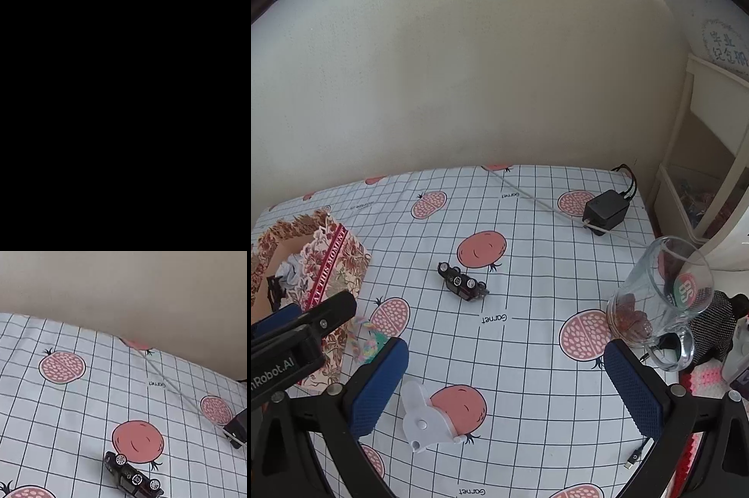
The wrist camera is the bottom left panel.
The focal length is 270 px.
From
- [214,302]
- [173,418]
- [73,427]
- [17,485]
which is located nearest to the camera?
[17,485]

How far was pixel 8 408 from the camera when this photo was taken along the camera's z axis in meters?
0.290

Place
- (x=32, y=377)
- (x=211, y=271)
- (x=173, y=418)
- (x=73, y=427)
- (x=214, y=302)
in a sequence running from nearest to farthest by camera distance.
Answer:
(x=73, y=427), (x=32, y=377), (x=173, y=418), (x=211, y=271), (x=214, y=302)

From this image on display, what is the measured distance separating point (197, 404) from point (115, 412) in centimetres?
15.1

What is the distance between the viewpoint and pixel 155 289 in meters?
0.465

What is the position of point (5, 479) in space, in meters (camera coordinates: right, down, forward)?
(-0.116, 0.102, 0.229)

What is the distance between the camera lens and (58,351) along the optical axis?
38.5 cm

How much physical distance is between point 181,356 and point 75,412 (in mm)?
315

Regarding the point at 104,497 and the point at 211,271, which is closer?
the point at 104,497

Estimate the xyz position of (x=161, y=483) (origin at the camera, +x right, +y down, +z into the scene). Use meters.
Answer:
(0.048, 0.124, 0.291)

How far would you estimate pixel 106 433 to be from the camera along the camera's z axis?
313 mm

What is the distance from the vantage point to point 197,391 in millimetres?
438

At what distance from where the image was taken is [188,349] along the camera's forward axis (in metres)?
0.547

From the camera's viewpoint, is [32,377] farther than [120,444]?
Yes

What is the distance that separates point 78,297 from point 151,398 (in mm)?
235

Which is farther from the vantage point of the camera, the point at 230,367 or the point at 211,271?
the point at 230,367

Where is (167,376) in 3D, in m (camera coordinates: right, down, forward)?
(0.072, 0.001, 0.437)

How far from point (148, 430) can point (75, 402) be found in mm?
102

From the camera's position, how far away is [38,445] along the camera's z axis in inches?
10.60

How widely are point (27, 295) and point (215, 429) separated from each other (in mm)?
403

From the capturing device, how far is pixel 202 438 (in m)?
0.367

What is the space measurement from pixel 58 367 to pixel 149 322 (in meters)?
0.226

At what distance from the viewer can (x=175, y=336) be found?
52.9cm
